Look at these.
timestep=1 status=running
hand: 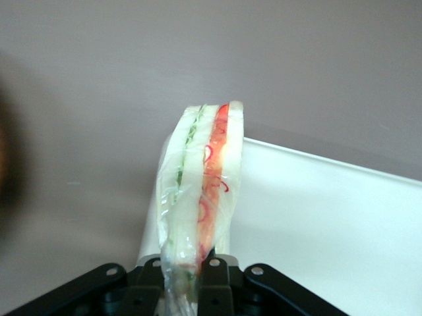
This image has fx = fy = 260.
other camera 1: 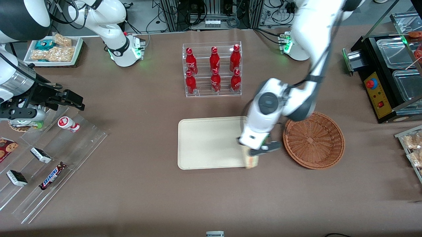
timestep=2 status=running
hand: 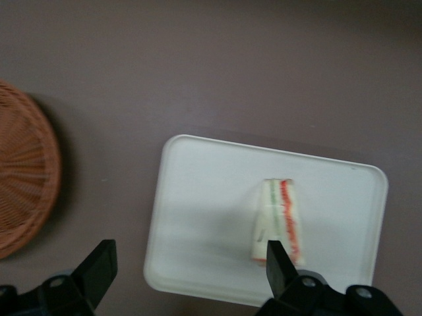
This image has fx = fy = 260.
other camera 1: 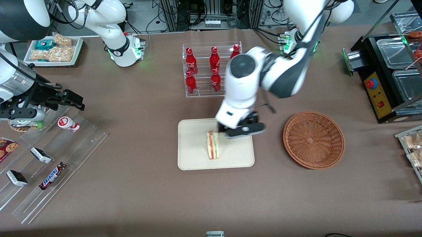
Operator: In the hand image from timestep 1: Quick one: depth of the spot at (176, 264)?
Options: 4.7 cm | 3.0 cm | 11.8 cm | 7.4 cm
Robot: 11.8 cm
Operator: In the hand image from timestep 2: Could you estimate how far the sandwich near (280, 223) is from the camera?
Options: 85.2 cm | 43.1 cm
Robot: 43.1 cm
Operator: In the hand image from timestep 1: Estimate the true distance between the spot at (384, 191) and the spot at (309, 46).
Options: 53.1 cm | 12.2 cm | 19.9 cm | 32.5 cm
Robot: 19.9 cm
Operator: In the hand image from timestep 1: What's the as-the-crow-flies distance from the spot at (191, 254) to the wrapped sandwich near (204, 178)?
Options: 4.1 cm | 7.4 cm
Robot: 4.1 cm
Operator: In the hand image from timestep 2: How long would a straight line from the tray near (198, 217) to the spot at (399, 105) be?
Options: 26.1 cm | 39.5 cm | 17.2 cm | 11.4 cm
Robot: 39.5 cm
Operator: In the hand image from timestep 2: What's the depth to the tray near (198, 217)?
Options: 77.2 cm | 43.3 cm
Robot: 43.3 cm
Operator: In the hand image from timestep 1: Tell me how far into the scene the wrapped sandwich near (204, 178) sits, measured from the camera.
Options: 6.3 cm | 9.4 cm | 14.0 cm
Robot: 14.0 cm
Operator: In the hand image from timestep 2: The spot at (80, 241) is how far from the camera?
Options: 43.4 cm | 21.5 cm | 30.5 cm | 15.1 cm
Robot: 43.4 cm
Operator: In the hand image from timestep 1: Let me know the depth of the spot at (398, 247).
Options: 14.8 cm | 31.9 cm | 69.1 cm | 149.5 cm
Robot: 31.9 cm
